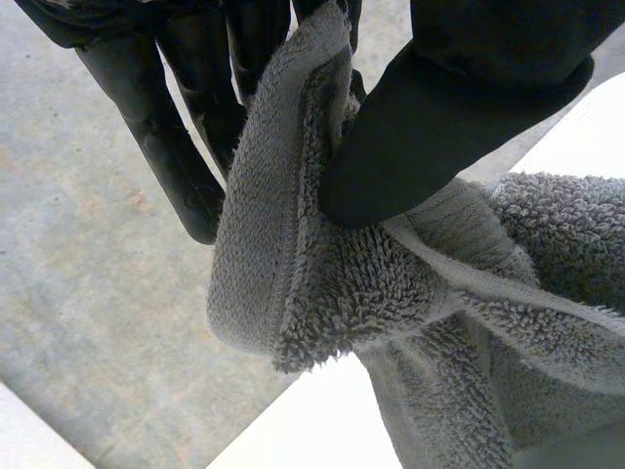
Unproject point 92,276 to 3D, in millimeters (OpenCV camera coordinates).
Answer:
(-348, 60, 599)

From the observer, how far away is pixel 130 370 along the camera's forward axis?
612mm

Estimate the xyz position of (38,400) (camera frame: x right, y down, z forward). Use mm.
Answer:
(-420, 248, 580)

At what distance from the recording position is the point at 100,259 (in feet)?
1.972

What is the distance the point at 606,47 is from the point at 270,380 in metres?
1.016

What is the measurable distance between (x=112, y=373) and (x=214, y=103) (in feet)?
2.001

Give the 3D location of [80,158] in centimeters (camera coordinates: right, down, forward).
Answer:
(-36.4, -12.3, 59.4)

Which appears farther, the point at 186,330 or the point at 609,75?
the point at 609,75

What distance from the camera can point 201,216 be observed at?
130 millimetres

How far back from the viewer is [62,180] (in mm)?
588

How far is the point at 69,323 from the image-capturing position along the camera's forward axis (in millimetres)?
591

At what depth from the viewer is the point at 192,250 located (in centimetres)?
63.6

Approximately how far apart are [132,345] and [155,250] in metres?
0.157

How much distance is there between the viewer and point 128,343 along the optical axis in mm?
611

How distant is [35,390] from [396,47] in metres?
0.847

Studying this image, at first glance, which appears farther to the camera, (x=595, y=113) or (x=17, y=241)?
(x=595, y=113)

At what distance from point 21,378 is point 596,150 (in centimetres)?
95.0

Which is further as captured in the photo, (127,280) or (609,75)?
(609,75)

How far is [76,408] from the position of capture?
0.593 meters

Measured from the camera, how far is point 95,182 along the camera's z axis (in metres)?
0.599

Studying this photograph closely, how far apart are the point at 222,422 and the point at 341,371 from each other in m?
0.232
